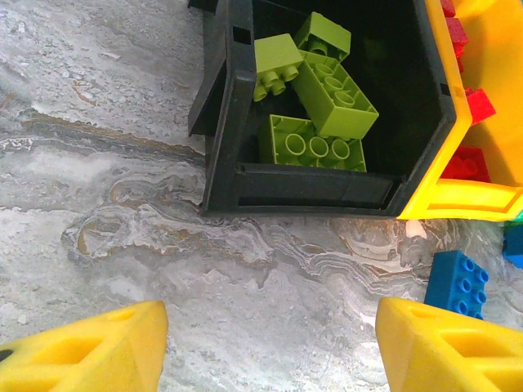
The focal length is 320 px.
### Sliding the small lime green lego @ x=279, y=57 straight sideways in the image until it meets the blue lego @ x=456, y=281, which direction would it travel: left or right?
right

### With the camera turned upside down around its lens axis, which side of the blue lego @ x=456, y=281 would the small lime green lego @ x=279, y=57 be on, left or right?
right

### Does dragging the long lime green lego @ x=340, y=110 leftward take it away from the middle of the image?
no

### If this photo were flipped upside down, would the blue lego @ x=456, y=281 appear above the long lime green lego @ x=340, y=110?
yes

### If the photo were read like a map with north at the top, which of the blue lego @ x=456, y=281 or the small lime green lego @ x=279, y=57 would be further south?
the blue lego

